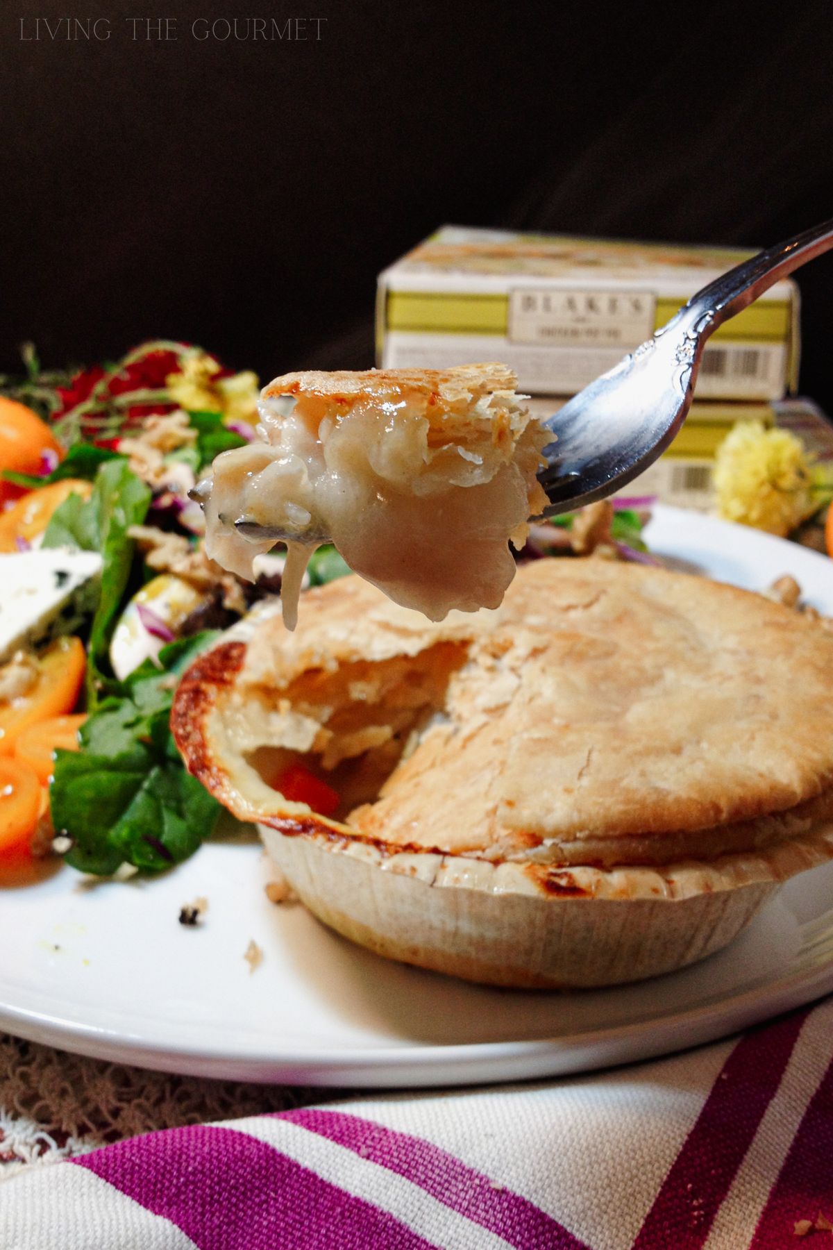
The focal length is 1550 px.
Input: Looking at this picture, how long is the golden brown crust located at (398,382)?
(1) 1.2 cm
(2) 0.6 cm
(3) 2.2 cm
(4) 4.0 cm
Output: 4
Input: Tell me the distance between the camera and the golden brown crust located at (398,382).
(1) 89.2 cm
(2) 24.1 cm
(3) 171.6 cm
(4) 46.4 cm
Output: 2
